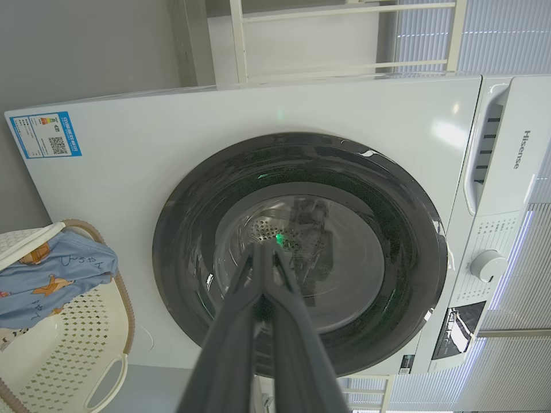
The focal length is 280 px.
Of the two, the point at [314, 257] and the point at [127, 390], the farther is the point at [127, 390].
Of the two, the point at [176, 16] and the point at [76, 245], the farther is the point at [176, 16].
The camera sees the point at [521, 183] at a depth of 405 millimeters.
By my estimate, the point at [20, 346] is 434 millimeters from the camera.
